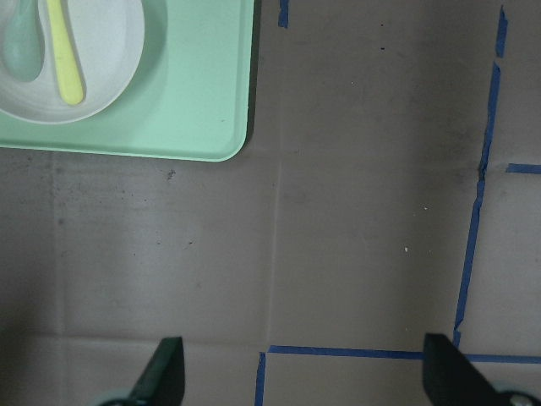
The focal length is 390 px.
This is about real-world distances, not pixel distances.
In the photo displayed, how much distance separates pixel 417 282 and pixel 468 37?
0.278 metres

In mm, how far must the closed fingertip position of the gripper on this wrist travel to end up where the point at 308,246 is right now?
300

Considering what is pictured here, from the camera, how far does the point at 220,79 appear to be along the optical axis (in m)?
0.422

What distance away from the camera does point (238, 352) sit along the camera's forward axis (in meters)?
0.480

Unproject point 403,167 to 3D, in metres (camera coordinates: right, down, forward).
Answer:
(0.148, -0.041, 0.444)

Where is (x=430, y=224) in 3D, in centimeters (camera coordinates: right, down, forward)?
(18.4, 2.5, 45.6)

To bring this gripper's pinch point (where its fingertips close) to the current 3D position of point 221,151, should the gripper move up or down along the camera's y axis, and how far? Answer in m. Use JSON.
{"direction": "up", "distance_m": 0.114}

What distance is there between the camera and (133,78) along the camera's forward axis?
1.380ft

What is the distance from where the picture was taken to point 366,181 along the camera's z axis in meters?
0.446

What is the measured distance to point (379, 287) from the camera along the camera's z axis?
46.8 centimetres

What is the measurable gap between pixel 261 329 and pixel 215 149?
222 millimetres

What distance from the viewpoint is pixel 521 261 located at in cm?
46.5

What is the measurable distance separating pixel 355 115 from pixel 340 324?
247 mm

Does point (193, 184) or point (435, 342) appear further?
point (193, 184)

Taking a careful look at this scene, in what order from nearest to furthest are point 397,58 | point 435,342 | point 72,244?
point 435,342 < point 397,58 < point 72,244

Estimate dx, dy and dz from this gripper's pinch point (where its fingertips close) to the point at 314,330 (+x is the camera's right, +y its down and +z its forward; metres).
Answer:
(0.040, 0.096, 0.316)

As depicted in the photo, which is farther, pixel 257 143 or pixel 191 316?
pixel 191 316

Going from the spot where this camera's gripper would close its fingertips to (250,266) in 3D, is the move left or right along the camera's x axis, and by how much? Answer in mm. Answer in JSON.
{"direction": "left", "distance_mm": 37}

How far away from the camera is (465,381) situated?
4.46 inches

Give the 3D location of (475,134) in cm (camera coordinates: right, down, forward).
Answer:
(22.7, -7.7, 43.9)

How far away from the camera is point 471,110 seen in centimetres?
43.4

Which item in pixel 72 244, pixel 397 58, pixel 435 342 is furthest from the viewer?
pixel 72 244

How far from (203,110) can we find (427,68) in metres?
0.247

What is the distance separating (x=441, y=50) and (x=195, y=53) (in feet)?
0.865

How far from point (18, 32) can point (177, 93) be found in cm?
17.6

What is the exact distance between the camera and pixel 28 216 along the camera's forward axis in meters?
0.447
